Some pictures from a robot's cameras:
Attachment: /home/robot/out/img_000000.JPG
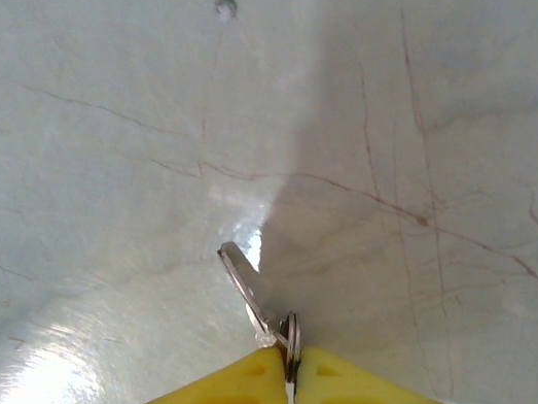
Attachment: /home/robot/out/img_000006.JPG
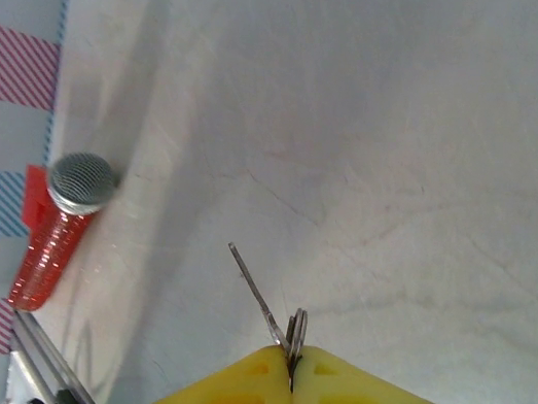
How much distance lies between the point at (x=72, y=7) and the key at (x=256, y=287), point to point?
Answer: Roughly 42.1cm.
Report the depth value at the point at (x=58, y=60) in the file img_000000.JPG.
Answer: Roughly 8.7cm.
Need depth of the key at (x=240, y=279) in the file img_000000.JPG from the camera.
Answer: Roughly 9.3cm.
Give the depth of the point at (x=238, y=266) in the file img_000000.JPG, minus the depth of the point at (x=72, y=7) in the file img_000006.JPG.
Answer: -37.7cm.
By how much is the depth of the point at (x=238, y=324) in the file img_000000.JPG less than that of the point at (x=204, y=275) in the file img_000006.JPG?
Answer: 15.9cm.
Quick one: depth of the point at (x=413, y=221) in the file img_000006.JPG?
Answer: Roughly 15.9cm.
